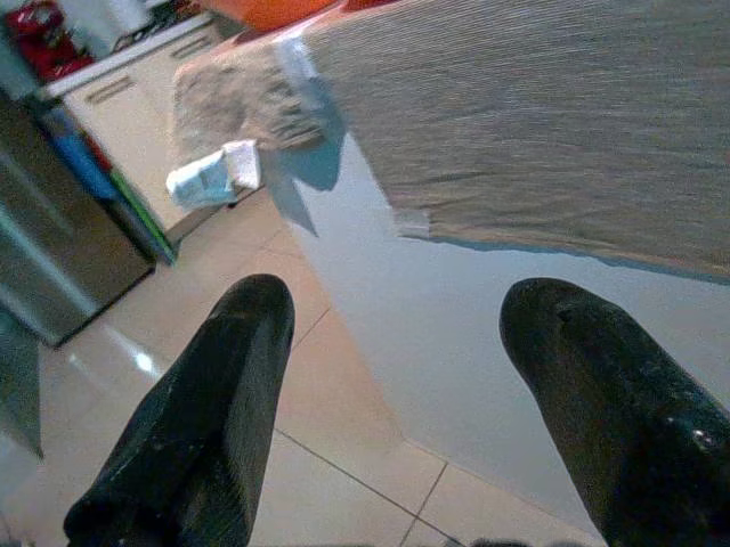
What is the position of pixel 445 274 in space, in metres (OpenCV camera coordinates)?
(0.082, 0.006, 0.469)

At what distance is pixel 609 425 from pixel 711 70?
0.221 meters

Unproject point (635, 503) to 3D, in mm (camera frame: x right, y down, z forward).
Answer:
(37, 32, 63)

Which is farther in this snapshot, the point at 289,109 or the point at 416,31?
the point at 289,109

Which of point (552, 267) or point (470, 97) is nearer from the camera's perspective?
point (470, 97)

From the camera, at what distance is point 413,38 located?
0.966 feet

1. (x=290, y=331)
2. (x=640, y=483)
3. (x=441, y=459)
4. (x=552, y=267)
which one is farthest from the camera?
(x=441, y=459)

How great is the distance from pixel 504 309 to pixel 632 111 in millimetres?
198

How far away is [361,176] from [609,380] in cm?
39.8

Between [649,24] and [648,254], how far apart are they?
14.9 cm

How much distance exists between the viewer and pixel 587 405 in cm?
7.1

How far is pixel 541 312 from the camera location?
0.089 metres

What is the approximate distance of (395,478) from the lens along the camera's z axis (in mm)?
881

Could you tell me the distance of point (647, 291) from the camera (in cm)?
32.7

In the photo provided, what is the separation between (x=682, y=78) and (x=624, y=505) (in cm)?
22.9

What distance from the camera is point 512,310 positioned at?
10.1 cm

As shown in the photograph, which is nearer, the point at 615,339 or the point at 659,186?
the point at 615,339

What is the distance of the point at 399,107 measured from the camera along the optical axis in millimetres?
343

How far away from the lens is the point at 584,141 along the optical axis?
27.2 cm

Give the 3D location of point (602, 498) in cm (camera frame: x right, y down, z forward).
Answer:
(3.6, 3.5, 7.0)

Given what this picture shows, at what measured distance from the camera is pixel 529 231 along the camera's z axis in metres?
0.354

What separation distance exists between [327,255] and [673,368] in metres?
0.546

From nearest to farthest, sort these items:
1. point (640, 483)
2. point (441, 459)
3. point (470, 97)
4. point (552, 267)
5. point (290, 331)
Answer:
1. point (640, 483)
2. point (290, 331)
3. point (470, 97)
4. point (552, 267)
5. point (441, 459)
